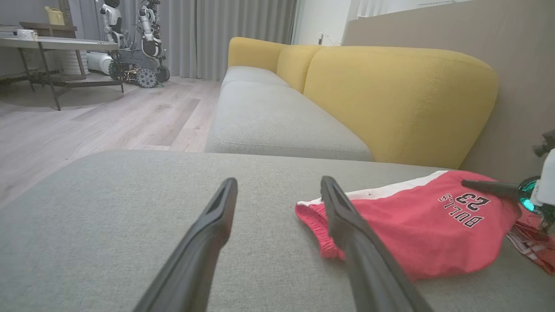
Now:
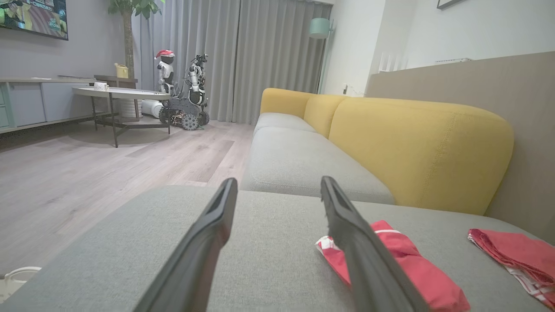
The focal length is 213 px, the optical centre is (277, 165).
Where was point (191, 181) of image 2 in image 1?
[151, 145]
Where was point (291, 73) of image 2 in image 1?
[261, 20]
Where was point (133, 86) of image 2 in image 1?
[72, 35]
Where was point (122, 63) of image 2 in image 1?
[55, 6]
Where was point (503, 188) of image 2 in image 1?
[480, 141]
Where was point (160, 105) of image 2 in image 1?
[109, 58]
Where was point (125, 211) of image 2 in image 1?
[42, 188]
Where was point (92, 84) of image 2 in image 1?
[16, 32]
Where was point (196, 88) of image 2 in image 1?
[150, 37]
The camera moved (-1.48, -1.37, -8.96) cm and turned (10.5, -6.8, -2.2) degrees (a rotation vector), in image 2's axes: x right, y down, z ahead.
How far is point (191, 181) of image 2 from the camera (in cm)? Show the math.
Same point in image 1: (151, 145)
Lens distortion: small
Without the rotation = (151, 145) rotated by (-10.5, 6.8, 2.2) degrees = (183, 180)
Disparity in x = 183 − 191 = -8 px, too small to triangulate
Estimated depth ≈ 140.2 cm
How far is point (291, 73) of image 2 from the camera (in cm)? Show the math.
Same point in image 1: (261, 20)
Lens distortion: small
Without the rotation = (261, 20) rotated by (-10.5, 6.8, 2.2) degrees = (291, 71)
Disparity in y = 71 − 73 = -2 px, too small to triangulate
Estimated depth ≈ 359.9 cm
